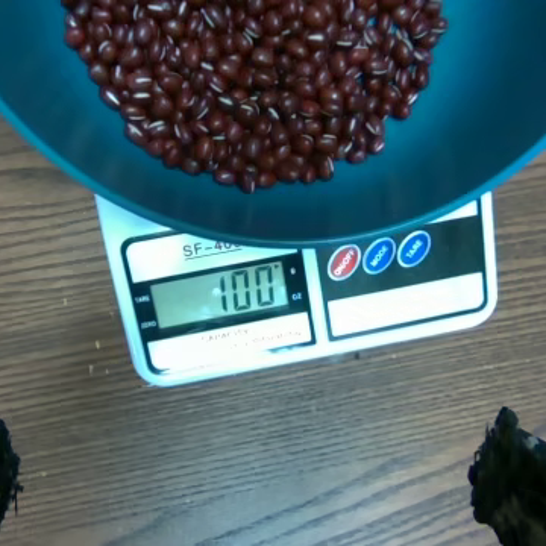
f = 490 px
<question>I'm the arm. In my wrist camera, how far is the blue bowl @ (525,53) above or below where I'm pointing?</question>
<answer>up 6.7 centimetres</answer>
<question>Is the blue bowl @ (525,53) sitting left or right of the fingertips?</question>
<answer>right</answer>
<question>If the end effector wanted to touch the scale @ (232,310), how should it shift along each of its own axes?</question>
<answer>left 0.9 centimetres, then down 2.7 centimetres, then forward 9.9 centimetres</answer>
